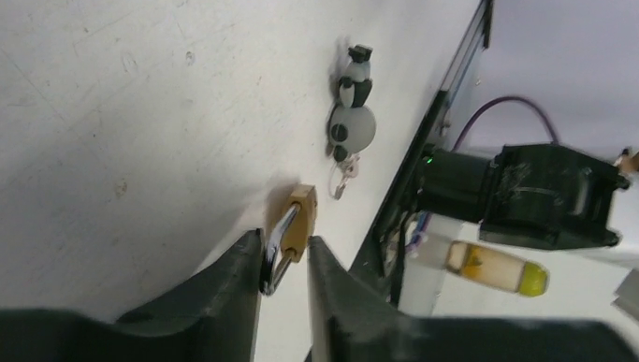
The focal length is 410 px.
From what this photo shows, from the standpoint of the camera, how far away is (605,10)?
50.9 centimetres

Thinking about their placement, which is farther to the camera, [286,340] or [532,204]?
[532,204]

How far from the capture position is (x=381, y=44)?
253 mm

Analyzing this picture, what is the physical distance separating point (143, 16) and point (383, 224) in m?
0.262

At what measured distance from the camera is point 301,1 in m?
0.166

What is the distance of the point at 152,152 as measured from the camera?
0.375ft

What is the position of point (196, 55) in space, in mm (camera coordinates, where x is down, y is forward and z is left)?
(-38, 122, 37)

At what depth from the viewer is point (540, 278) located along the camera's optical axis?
2.417 feet

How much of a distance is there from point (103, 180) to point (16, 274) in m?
0.029

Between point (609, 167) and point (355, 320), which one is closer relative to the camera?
point (355, 320)

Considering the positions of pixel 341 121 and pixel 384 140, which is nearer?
pixel 341 121

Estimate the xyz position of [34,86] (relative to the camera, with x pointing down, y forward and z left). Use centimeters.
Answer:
(-2.0, 8.2, 6.0)

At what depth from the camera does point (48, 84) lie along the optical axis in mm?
85

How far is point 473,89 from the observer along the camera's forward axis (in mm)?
613

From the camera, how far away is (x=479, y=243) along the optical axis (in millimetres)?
847

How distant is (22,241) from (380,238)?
0.274m

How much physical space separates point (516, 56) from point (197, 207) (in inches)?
23.25

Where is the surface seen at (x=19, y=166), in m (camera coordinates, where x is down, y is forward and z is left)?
(-0.003, 0.083, 0.064)

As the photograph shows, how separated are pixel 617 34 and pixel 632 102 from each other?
10.9 centimetres

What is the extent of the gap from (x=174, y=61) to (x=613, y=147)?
71.5 centimetres

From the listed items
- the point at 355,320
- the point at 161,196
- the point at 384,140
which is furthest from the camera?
the point at 384,140

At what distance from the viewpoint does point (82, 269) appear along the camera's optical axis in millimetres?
101

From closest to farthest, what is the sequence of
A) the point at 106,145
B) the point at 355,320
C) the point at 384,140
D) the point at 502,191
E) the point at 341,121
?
the point at 355,320 < the point at 106,145 < the point at 341,121 < the point at 384,140 < the point at 502,191
